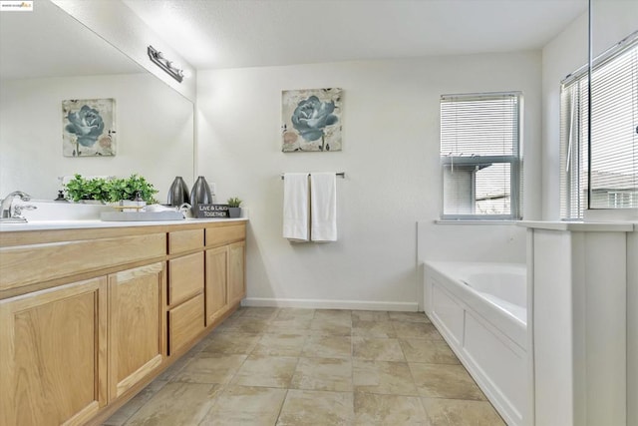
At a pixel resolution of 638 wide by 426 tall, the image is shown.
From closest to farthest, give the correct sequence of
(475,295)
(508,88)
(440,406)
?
1. (440,406)
2. (475,295)
3. (508,88)

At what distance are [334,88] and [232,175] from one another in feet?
3.98

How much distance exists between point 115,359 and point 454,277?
1.88 metres

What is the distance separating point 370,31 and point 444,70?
784 millimetres

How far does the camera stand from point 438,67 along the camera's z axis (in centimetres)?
239

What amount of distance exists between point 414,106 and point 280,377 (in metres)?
2.29

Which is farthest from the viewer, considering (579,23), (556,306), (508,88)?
(508,88)

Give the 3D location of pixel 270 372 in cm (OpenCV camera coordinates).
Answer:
(-26, 87, 150)

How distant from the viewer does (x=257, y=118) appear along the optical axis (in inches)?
100

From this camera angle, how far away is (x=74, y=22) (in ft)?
5.02

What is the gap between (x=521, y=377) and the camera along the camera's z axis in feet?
3.52

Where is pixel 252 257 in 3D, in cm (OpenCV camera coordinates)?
(-61, 42, 255)

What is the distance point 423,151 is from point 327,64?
45.5 inches

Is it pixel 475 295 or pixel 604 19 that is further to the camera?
pixel 475 295

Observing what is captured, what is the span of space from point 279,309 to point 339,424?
55.0 inches

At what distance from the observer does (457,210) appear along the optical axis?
94.7 inches

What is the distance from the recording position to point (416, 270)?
241 cm

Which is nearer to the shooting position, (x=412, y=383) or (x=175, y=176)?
(x=412, y=383)

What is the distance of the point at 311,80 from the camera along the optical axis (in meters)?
2.50

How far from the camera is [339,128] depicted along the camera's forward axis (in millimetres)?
2453

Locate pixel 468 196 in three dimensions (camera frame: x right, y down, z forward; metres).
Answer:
(1.30, -0.15, 2.40)

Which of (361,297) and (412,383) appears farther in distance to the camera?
(361,297)

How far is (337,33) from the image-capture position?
2.07m
